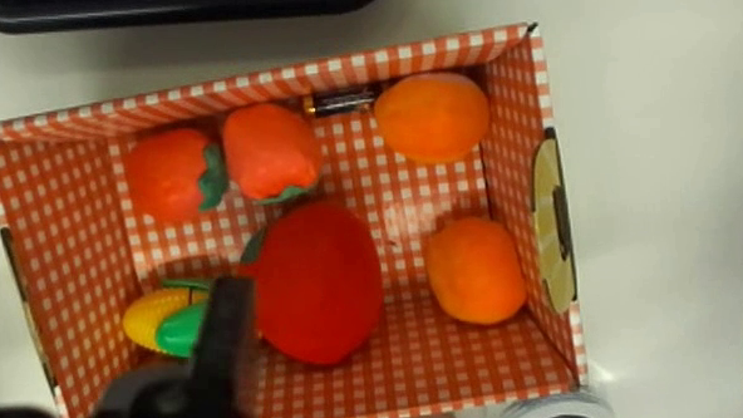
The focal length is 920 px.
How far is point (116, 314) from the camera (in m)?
0.52
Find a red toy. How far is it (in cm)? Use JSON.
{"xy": [315, 267], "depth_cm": 46.6}
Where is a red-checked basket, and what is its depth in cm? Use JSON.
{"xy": [93, 252], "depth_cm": 49.9}
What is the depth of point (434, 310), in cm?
52.0
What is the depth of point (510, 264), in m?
0.48
